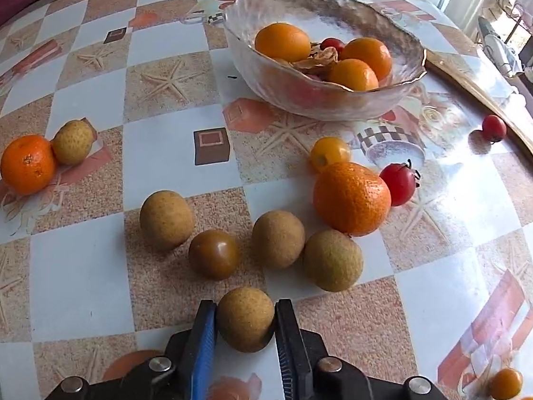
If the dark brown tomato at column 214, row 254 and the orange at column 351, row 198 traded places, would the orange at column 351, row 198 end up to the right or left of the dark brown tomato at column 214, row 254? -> left
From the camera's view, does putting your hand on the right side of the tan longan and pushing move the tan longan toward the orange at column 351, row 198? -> no
